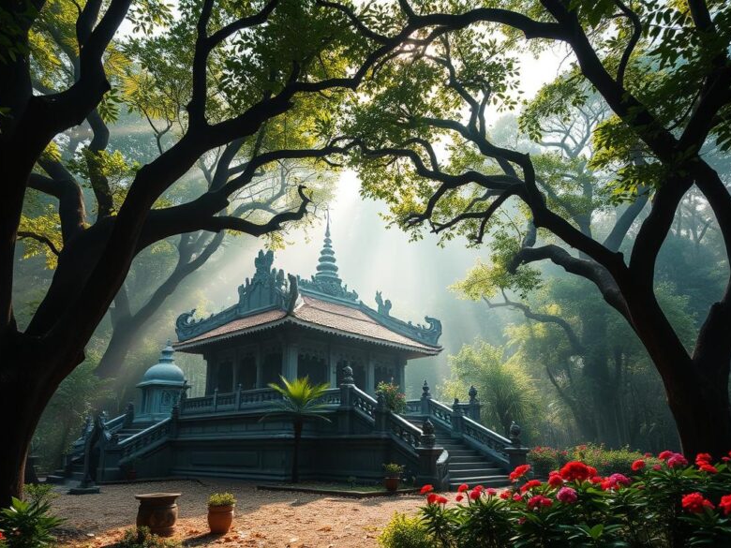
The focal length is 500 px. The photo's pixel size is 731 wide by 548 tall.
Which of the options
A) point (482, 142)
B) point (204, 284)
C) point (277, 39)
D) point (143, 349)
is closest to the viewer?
point (277, 39)

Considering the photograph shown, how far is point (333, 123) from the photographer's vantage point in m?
12.9

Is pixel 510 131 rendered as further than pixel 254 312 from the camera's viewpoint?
Yes

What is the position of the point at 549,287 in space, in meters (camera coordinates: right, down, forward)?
(11.31, 0.81, 31.44)

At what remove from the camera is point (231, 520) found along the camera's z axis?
27.8ft

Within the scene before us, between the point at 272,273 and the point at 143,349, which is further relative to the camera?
the point at 143,349

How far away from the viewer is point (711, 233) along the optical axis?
42436mm

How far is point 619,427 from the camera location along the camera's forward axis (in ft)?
89.6

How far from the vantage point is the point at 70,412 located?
2563 centimetres

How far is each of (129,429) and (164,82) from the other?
17154 millimetres

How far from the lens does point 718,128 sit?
743 cm

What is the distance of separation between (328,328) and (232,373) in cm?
645

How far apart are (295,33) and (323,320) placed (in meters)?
12.5

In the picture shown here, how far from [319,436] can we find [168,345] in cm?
1747

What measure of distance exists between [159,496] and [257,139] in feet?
29.8

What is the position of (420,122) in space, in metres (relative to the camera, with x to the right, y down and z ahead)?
(1.26, -3.54, 11.77)

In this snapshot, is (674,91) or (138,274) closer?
(674,91)

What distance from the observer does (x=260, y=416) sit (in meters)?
17.8

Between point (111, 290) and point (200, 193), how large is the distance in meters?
40.1

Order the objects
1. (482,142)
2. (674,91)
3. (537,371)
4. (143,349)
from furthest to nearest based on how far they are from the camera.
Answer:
(143,349), (537,371), (482,142), (674,91)

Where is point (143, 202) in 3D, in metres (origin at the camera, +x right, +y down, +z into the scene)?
(-3.21, -1.03, 7.14)

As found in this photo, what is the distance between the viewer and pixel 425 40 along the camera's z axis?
1047 centimetres

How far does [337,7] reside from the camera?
30.9 feet
